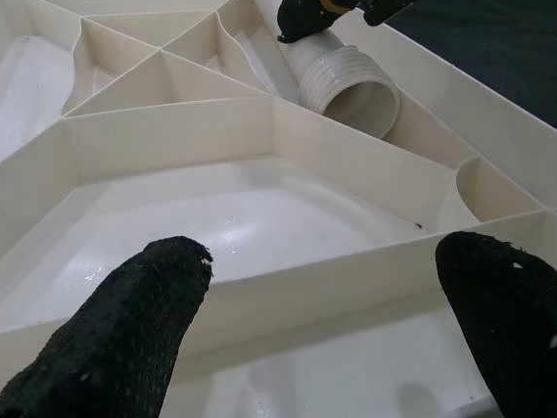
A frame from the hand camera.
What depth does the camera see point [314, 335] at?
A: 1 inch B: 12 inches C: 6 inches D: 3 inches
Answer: C: 6 inches
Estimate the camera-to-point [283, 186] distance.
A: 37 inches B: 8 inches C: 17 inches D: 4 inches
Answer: B: 8 inches
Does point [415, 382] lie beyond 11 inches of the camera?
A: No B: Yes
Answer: A: No
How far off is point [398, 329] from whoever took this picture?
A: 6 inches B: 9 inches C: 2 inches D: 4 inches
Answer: A: 6 inches
